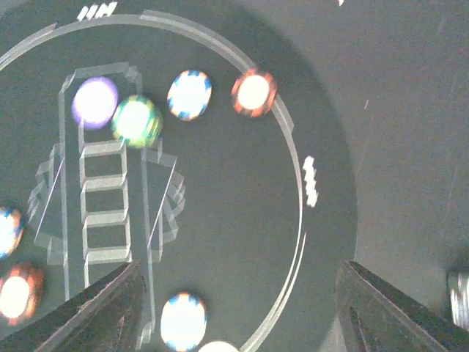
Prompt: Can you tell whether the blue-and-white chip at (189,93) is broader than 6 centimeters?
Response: no

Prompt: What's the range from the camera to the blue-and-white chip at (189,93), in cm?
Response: about 27.6 centimeters

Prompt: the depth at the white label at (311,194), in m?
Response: about 0.267 meters

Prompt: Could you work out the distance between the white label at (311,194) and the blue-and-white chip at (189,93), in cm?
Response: about 15.1 centimeters

